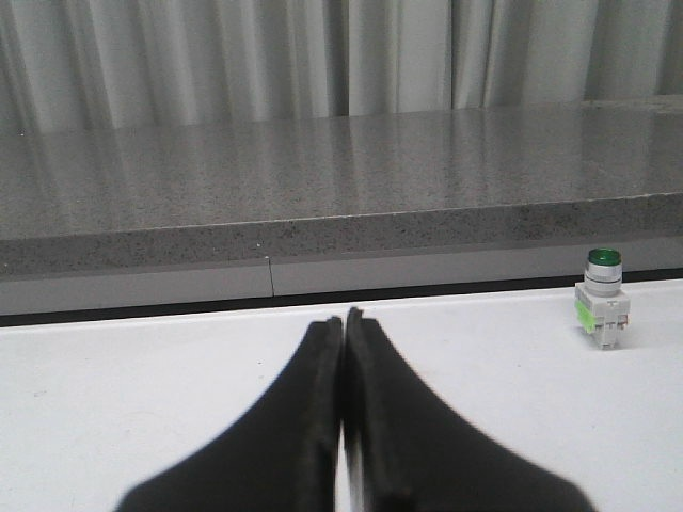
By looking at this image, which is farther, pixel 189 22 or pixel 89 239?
pixel 189 22

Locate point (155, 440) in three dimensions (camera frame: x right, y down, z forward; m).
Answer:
(-0.133, 0.148, 0.375)

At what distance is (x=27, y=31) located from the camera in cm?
100.2

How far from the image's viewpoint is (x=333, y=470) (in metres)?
0.082

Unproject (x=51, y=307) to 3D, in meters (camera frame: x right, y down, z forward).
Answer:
(-0.296, 0.077, 0.538)

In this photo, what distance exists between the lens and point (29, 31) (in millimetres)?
1004

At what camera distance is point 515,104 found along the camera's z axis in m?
1.154

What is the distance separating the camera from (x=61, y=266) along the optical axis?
517 millimetres

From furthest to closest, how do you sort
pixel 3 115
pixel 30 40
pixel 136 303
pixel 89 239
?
pixel 3 115, pixel 30 40, pixel 136 303, pixel 89 239

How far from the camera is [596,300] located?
42.9cm

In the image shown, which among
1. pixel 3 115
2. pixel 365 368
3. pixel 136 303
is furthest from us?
pixel 3 115

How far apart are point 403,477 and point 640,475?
0.335 m

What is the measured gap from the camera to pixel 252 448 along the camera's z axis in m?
0.069

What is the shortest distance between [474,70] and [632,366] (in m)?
0.774

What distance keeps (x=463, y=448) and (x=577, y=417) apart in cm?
35.3

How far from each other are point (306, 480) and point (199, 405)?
375mm

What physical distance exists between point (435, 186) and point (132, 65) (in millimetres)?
768

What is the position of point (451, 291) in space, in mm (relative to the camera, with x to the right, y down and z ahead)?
(115, 63, 551)

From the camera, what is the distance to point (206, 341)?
0.490m

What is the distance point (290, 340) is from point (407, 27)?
0.754 meters

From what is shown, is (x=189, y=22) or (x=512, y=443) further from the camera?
(x=189, y=22)

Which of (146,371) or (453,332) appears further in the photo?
(453,332)

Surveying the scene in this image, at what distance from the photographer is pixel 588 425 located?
0.364 metres
